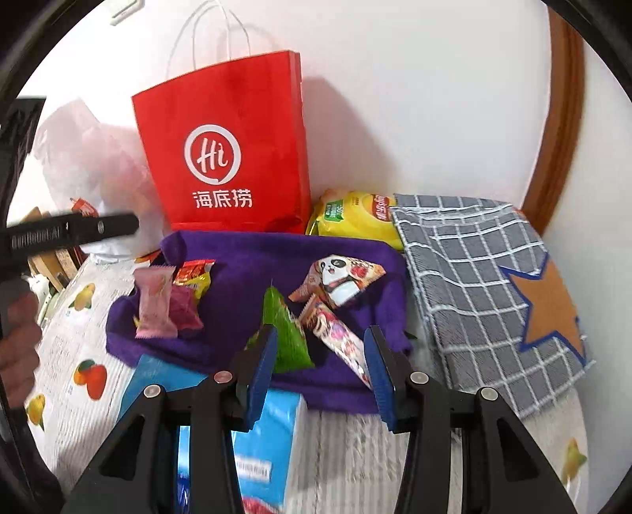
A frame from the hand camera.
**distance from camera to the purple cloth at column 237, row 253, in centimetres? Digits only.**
33.5

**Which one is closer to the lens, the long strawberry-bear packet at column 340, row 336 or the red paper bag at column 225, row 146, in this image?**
long strawberry-bear packet

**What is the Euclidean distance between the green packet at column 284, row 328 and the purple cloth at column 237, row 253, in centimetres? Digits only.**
17.3

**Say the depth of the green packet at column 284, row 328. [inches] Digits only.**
8.1

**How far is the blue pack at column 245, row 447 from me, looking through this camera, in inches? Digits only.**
4.8

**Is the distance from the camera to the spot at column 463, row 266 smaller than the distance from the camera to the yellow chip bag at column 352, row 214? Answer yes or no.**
Yes.

